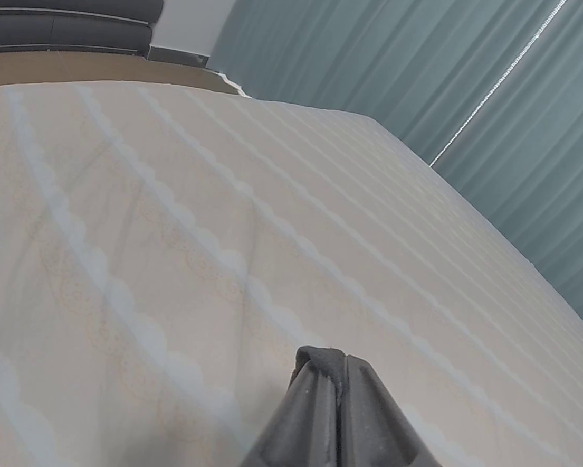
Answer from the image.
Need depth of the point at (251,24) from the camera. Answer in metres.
about 1.518 m

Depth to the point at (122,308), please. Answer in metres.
about 0.142 m

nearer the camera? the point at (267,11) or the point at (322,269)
the point at (322,269)

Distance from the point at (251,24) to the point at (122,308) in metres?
about 1.961 m

